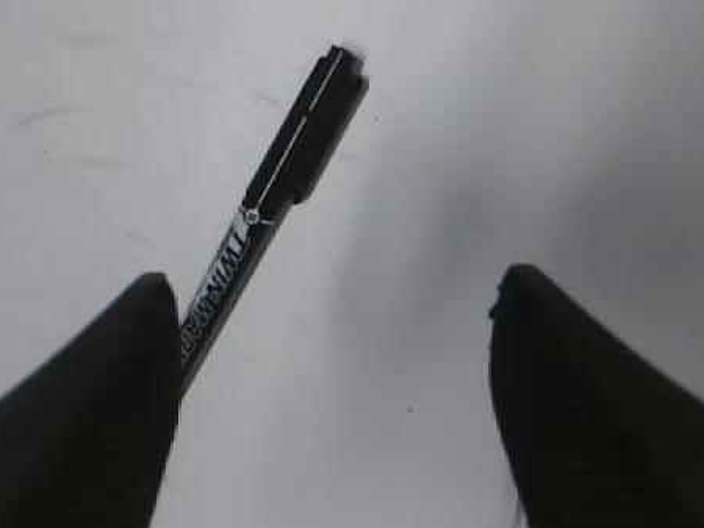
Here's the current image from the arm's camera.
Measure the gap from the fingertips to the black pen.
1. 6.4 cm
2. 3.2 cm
1.
